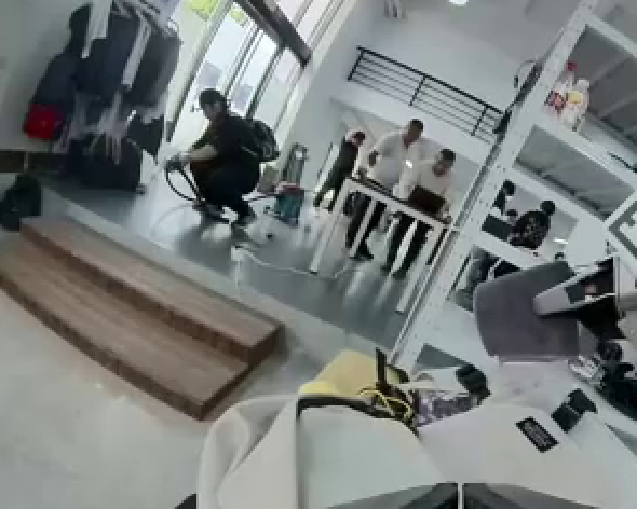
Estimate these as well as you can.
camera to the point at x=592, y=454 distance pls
About 22.3 cm from the camera.
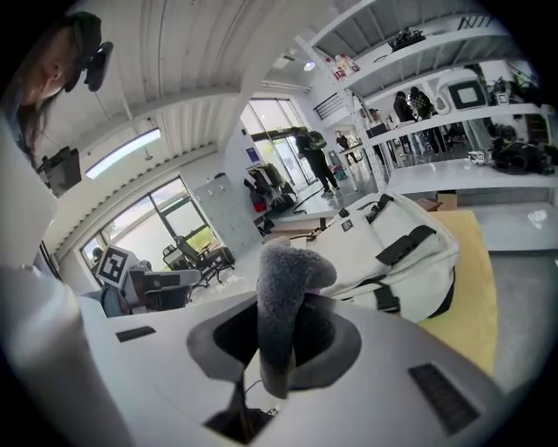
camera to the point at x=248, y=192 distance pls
About 355.7 cm from the camera.
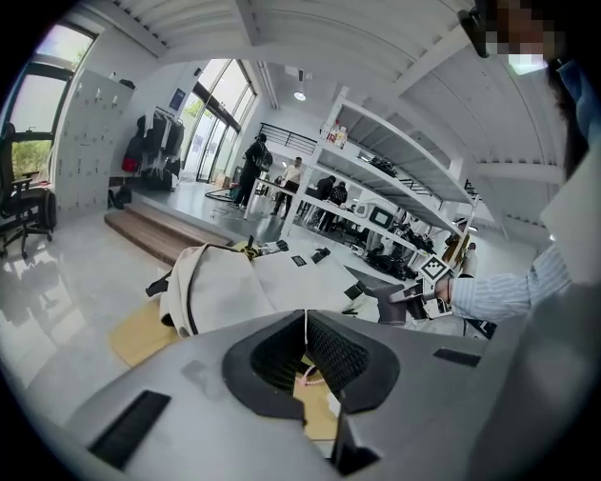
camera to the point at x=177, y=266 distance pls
About 24.5 cm from the camera.
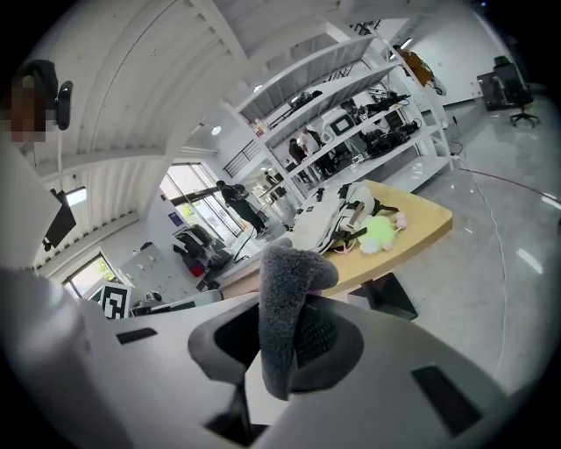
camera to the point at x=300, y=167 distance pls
About 119.7 cm from the camera.
